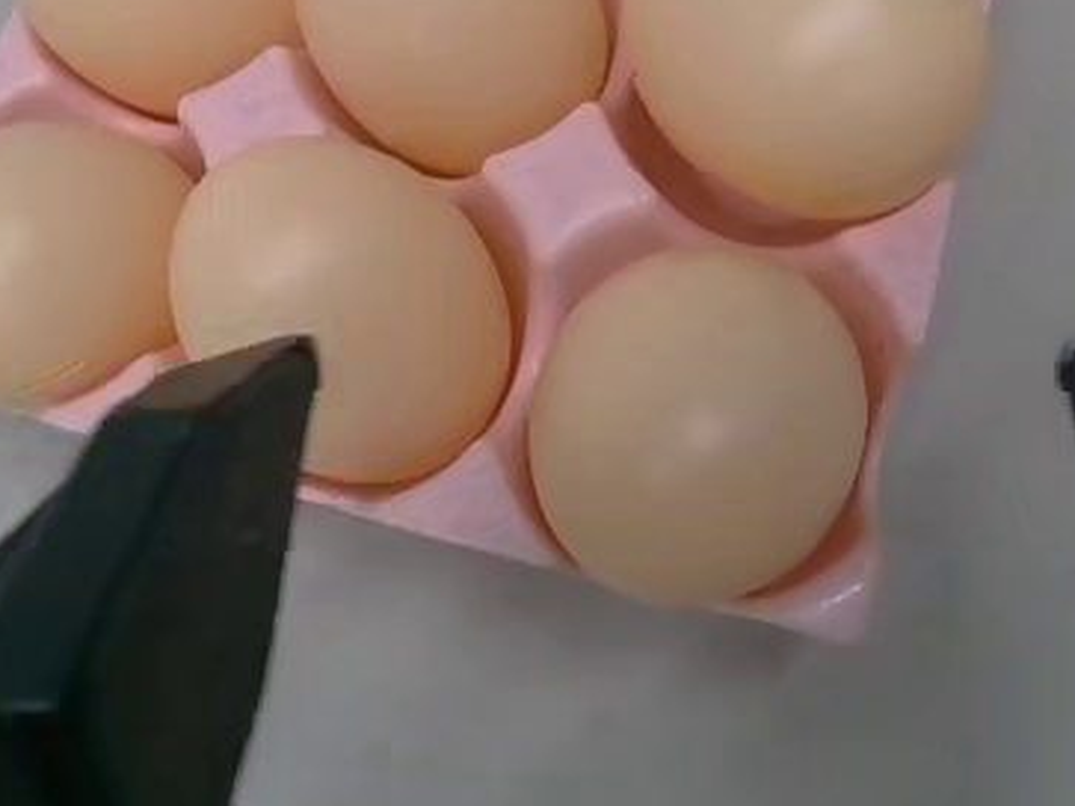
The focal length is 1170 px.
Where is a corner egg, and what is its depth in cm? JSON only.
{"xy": [697, 425], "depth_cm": 11.4}
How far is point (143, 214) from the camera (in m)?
0.139
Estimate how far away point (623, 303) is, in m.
0.124
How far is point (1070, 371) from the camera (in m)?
0.102
